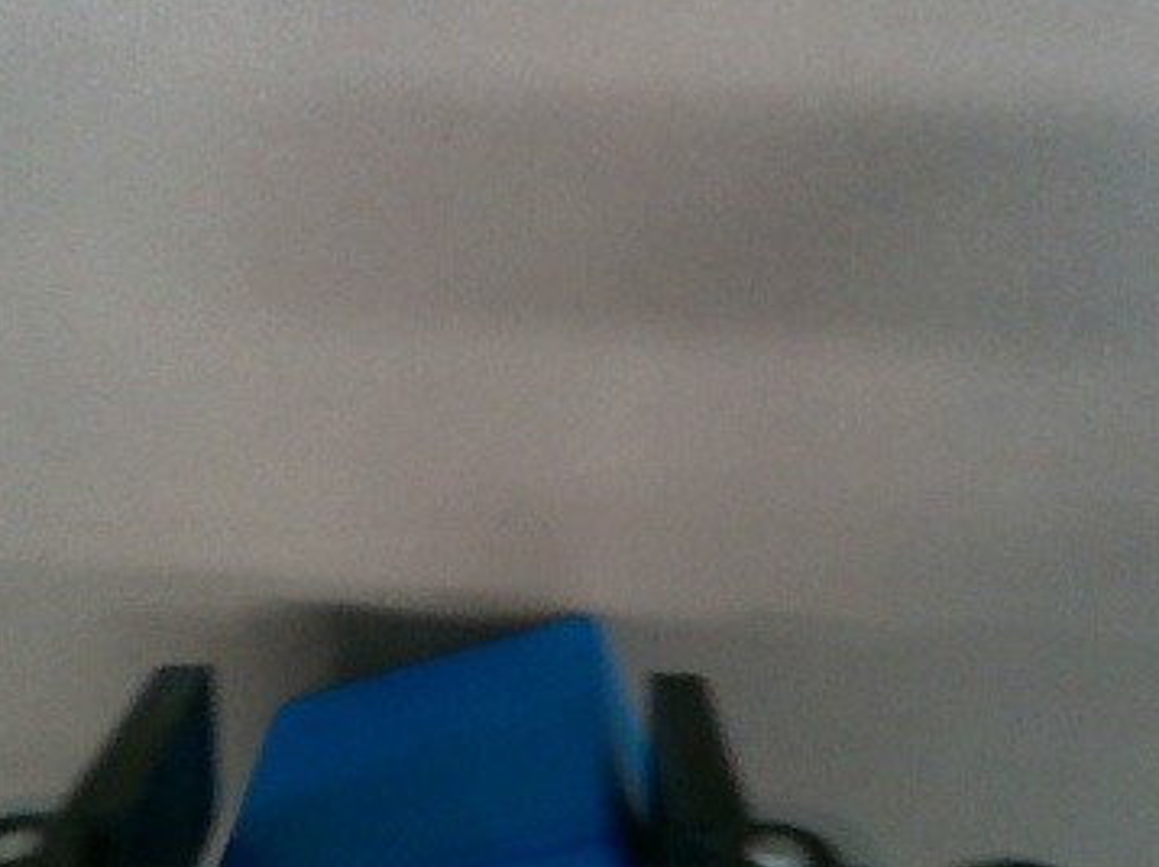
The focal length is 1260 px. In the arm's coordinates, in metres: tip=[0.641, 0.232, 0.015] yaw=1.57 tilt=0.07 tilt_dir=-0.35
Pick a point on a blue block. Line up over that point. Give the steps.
Blue block: at (422, 865)
Where the gripper would land: (437, 738)
Gap right in the picture ≈ 0.001 m
Gap up in the picture ≈ 0.003 m
Picture right, in the arm's axes = (cos(yaw), sin(yaw)) = (cos(1.57), sin(1.57)) = (0.001, 1.000)
Picture up, in the arm's axes = (-sin(yaw), cos(yaw)) = (-1.000, 0.001)
Move = gap right × picture right + gap up × picture up = 0.001 × (0.001, 1.000) + 0.003 × (-1.000, 0.001) = (-0.003, 0.001) m
Goal = tip + move = (0.641, 0.232) + (-0.003, 0.001) = (0.638, 0.233) m
Length of the move = √((-0.003)² + 0.001²) = 0.003 m
Lined up before moving (within 0.02 m)? 0.003 < 0.02, so yes
